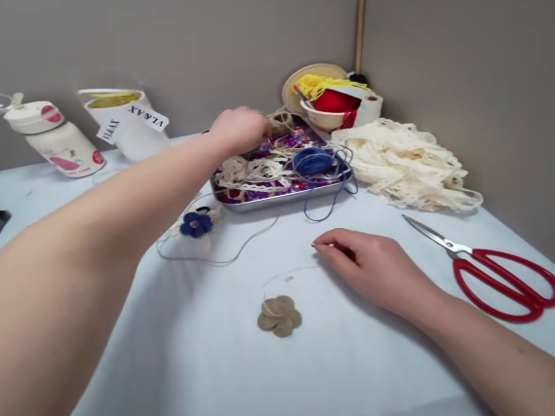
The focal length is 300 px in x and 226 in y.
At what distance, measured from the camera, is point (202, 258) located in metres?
0.403

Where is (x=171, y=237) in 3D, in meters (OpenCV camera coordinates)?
(-0.148, 0.052, 0.431)

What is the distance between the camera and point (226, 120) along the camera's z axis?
0.397 m

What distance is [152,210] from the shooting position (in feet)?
0.801

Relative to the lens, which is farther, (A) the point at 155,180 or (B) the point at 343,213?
(B) the point at 343,213

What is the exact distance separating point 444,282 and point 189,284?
28.6 cm

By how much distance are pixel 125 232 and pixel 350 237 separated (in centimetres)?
21.8

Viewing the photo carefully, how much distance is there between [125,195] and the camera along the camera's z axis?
0.749ft

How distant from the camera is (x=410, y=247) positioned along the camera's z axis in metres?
0.398

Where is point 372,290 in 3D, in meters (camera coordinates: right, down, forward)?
(0.086, 0.098, 0.307)

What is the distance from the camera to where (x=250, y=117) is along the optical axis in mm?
400

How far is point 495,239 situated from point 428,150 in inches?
6.30

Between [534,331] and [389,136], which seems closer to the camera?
[534,331]

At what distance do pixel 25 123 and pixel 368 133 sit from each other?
0.531 meters

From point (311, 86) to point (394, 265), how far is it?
431 mm

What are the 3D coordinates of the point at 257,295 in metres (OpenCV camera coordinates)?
(-0.024, 0.127, 0.366)

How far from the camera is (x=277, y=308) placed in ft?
1.140

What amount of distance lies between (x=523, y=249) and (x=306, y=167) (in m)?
0.280

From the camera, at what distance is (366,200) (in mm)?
449

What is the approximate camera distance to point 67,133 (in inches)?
18.55

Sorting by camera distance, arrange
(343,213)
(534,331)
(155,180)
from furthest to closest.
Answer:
(343,213)
(534,331)
(155,180)

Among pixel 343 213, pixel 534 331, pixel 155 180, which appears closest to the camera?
pixel 155 180
